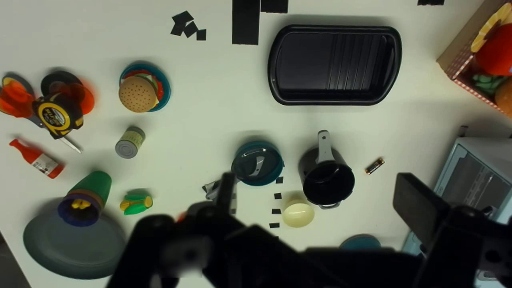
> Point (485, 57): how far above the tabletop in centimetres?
9.8 centimeters.
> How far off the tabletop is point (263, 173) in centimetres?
2.8 centimeters.
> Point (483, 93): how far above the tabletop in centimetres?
9.0 centimeters.
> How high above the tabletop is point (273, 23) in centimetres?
0.0 centimeters.
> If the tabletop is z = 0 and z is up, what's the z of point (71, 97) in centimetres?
2.2 centimeters.
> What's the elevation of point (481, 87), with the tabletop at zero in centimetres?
7.8 centimeters.
